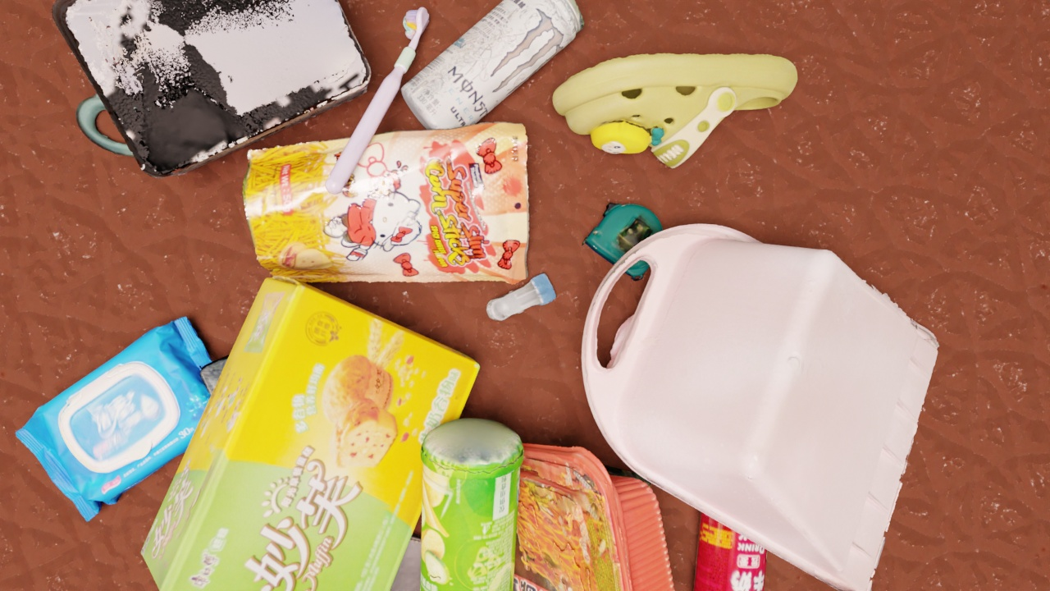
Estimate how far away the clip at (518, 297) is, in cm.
61.0
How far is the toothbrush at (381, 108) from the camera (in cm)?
56.2
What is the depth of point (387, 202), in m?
0.543
